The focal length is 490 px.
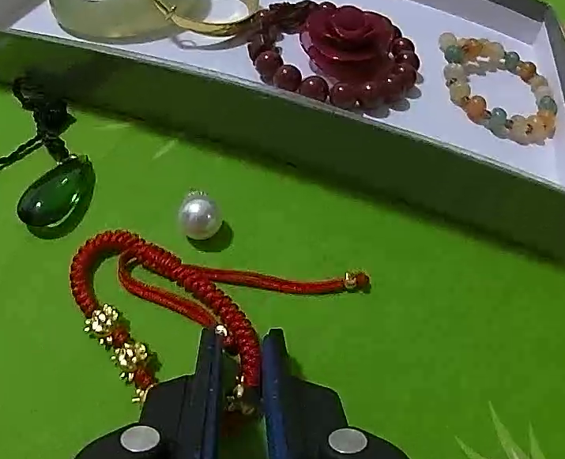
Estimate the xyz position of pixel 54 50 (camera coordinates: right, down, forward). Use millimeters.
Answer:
(-85, -68, 160)

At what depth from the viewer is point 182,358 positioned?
0.128 meters

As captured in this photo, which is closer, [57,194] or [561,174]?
[57,194]

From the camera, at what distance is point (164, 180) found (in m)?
0.163

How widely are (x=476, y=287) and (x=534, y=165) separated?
75mm

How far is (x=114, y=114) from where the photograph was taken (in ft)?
0.587

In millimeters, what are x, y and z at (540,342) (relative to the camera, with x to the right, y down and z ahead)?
(87, 37, 144)

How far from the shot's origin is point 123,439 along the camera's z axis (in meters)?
0.069

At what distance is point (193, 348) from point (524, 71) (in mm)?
215

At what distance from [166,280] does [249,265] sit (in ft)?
0.084

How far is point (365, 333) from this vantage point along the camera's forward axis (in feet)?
0.456

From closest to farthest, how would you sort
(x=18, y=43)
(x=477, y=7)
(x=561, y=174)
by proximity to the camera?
(x=18, y=43) → (x=561, y=174) → (x=477, y=7)

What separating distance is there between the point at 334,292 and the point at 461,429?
0.056 m

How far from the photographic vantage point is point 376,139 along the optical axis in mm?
150

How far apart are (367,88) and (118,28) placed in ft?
0.385

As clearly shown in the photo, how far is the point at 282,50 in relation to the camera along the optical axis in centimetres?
21.4

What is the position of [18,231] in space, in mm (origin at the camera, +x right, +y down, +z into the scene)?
(-86, 1, 144)

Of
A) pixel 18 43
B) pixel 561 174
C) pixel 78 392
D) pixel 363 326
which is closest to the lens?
pixel 78 392

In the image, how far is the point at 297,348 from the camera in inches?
5.27

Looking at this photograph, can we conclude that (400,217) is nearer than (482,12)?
Yes

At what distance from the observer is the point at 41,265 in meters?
0.138

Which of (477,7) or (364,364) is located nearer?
(364,364)
